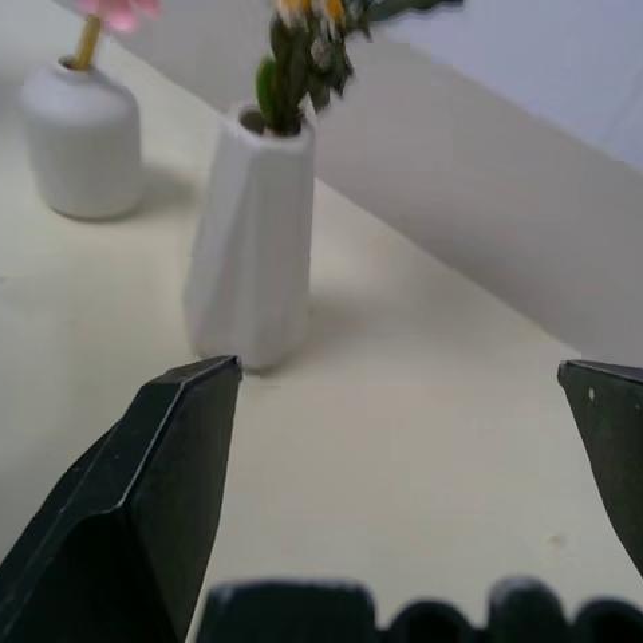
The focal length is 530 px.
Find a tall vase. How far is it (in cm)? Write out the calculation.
Location: (249, 273)
Opposite edges: (243, 363), (254, 110)
Size in pixels = √((254 - 243)² + (363 - 110)²) = 253 px
True size ≈ 14.7 cm
Depth = focal length · true size / size in pixels = 530 · 14.7 / 253 = 30.8 cm
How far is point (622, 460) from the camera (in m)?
0.083
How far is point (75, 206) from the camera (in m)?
0.369
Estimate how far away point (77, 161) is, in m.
0.345
